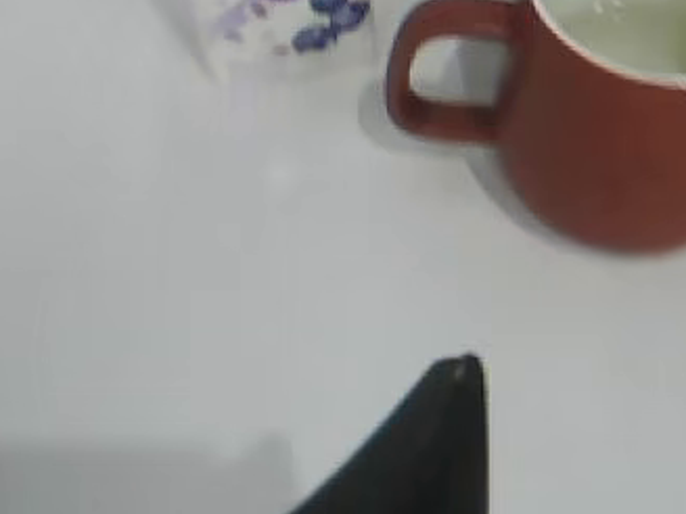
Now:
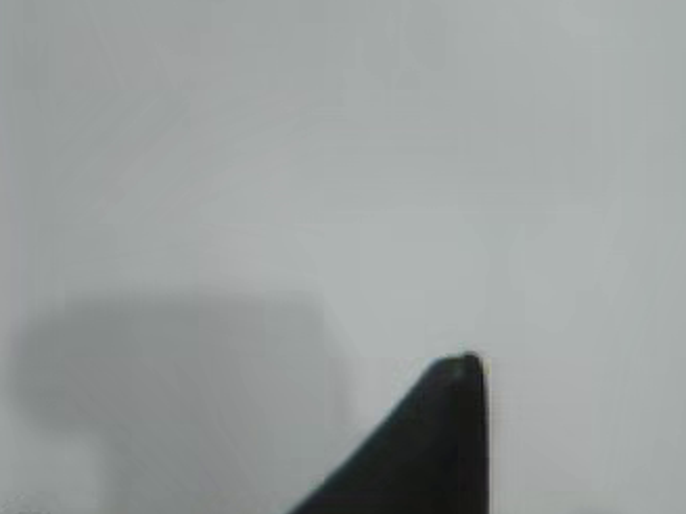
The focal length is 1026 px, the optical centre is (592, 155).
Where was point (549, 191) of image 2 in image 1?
out of view
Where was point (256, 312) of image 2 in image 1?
out of view
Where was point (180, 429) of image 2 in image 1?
out of view
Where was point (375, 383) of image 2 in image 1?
out of view
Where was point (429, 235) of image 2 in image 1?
out of view
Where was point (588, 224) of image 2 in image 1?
out of view
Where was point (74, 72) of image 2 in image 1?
out of view
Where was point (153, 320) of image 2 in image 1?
out of view
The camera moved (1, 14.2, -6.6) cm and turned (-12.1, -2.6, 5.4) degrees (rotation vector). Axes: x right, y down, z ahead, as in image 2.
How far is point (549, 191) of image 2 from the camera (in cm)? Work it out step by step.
Match in image 1: out of view, so can't triangulate
Depth by eye ≈ 29.2 cm
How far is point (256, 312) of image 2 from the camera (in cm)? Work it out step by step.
Match in image 1: out of view, so can't triangulate
Depth by eye ≈ 27.6 cm
